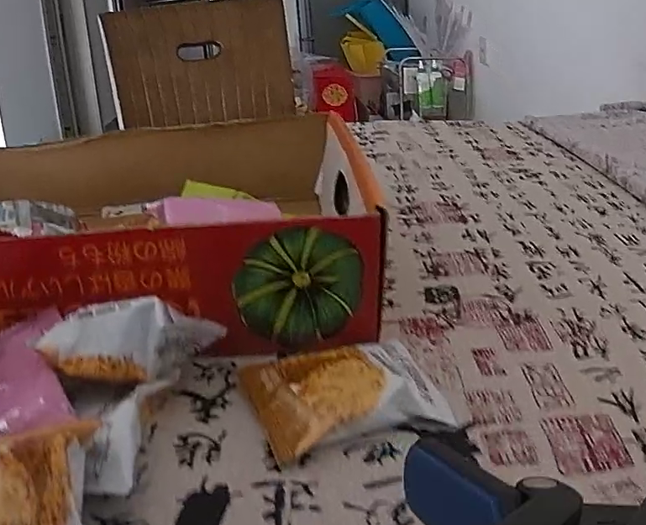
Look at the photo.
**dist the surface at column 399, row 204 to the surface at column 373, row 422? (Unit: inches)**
10.7

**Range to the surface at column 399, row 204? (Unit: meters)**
0.481

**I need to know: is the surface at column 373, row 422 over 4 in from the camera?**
yep

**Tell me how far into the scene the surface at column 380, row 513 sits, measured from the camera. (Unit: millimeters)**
202

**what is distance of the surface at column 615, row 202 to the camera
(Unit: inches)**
19.2

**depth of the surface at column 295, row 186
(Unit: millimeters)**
485

